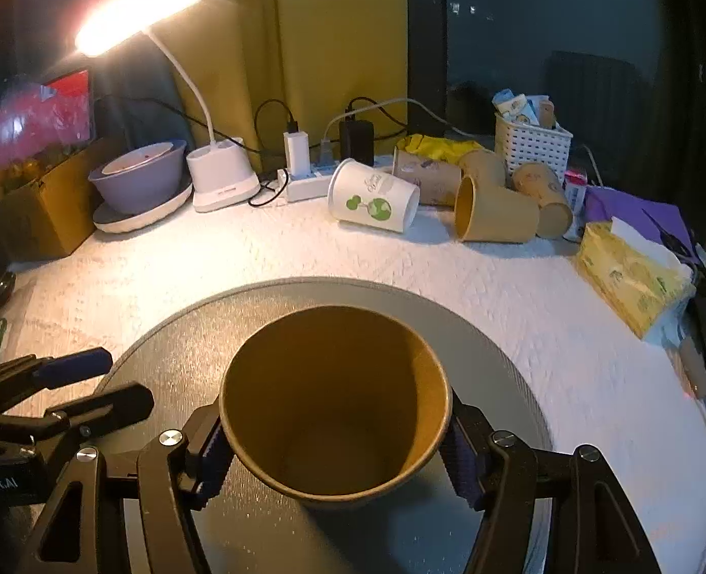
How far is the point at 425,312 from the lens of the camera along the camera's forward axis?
23.4cm

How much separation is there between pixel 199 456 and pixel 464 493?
72 mm

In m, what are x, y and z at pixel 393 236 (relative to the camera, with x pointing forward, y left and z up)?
(0.328, -0.043, 0.054)

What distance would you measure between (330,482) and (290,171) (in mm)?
378

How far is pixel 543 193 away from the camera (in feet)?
0.974

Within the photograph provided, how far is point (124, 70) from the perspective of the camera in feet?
1.070

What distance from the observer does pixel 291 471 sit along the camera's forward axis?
0.427 feet

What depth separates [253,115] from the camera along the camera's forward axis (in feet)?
1.311

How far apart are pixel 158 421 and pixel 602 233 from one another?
39.8cm

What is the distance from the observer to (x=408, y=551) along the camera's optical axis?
10.8 cm

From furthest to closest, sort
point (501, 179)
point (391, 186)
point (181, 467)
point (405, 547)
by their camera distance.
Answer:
point (501, 179), point (391, 186), point (405, 547), point (181, 467)

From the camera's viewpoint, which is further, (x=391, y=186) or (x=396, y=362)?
(x=391, y=186)

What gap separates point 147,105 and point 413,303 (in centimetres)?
51.4

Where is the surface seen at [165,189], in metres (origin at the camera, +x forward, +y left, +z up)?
(0.380, 0.270, 0.143)

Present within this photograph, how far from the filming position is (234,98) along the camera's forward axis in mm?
367

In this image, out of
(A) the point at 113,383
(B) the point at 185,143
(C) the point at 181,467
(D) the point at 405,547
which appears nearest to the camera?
(C) the point at 181,467

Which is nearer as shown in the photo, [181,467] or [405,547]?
[181,467]

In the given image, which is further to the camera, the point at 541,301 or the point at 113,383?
the point at 541,301

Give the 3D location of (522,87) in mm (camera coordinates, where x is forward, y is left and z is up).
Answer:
(437, -322, 372)

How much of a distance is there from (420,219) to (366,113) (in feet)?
0.604

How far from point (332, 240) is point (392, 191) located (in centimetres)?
8.0

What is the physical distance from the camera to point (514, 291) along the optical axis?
0.829ft

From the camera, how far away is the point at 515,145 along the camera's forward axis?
1.121 ft
